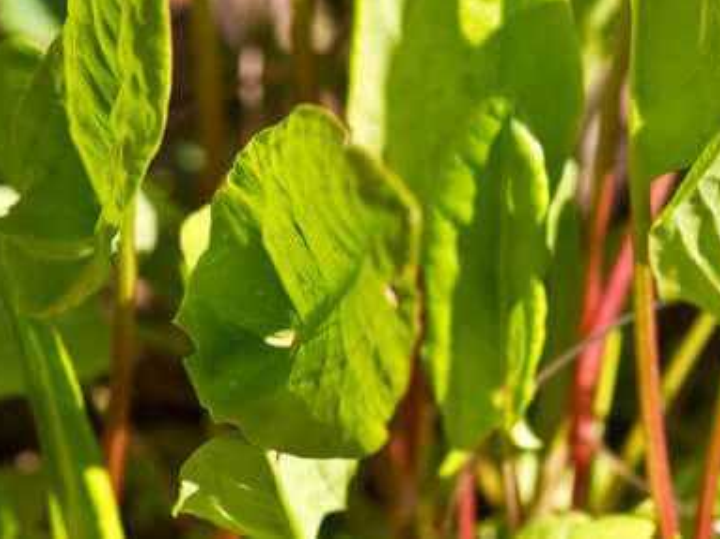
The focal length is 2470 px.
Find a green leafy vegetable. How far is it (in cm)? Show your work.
Pixel: (305, 293)
Endpoints: (301, 455), (313, 109)
Span in the image = √((313 - 301)² + (455 - 109)²) = 346 px
True span ≈ 5.5 cm
Depth = focal length · true span / span in the image = 2470 · 5.5 / 346 = 39.3 cm
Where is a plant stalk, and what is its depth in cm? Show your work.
Pixel: (123, 352)
Endpoints: (115, 498), (130, 205)
Span in the image = √((130 - 115)² + (498 - 205)²) = 293 px
True span ≈ 5.4 cm
Depth = focal length · true span / span in the image = 2470 · 5.4 / 293 = 45.5 cm
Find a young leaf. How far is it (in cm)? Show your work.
Pixel: (487, 277)
Endpoints: (472, 449), (495, 100)
Span in the image = √((495 - 472)² + (449 - 100)²) = 350 px
True span ≈ 6.1 cm
Depth = focal length · true span / span in the image = 2470 · 6.1 / 350 = 43.0 cm
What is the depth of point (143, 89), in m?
0.378
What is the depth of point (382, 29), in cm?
46.7
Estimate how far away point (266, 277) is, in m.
0.397
